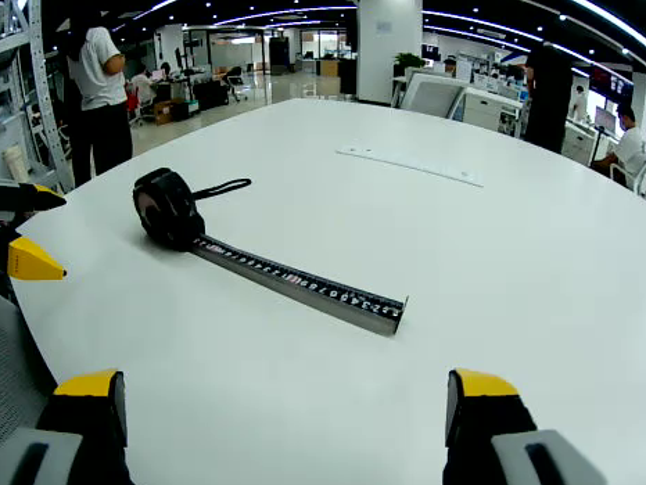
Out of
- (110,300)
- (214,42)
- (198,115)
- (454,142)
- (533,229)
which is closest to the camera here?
(110,300)

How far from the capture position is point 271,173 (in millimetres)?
481

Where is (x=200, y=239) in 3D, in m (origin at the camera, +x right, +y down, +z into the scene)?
(-0.139, -0.004, 0.314)

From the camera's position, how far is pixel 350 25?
5055mm

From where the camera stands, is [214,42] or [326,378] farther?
[214,42]

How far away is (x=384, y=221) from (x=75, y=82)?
1993 mm

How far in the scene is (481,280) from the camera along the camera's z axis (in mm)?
284

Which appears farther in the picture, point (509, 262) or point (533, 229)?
point (533, 229)

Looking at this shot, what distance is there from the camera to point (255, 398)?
0.596 ft

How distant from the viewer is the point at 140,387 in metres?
0.173

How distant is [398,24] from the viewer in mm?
4496

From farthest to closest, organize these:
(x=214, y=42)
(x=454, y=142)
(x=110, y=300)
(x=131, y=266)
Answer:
(x=214, y=42) > (x=454, y=142) > (x=131, y=266) > (x=110, y=300)

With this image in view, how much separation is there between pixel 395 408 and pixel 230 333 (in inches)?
5.61

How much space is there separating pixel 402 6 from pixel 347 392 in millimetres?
6487

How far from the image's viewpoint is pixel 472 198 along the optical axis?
1.435ft

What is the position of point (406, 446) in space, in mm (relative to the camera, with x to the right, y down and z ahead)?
(60, 134, 155)

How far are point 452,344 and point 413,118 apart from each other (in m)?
0.858

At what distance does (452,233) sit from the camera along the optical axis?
0.354m

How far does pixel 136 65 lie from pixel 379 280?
21.785 ft

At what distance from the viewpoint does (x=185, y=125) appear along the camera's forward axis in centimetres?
367.3

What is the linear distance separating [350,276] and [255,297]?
0.306 ft

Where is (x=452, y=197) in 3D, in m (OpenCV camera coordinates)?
(0.209, -0.070, 0.436)

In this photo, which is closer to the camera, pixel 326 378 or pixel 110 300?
pixel 326 378
